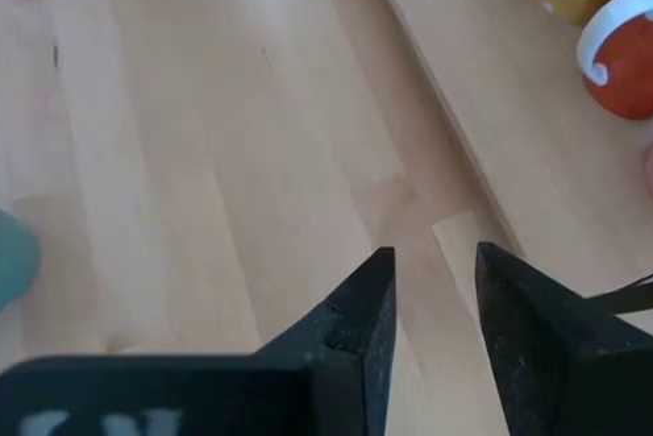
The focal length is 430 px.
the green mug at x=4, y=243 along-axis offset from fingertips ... 14 centimetres
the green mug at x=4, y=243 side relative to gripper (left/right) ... left
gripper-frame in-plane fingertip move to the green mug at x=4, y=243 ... left 25 centimetres / down 6 centimetres
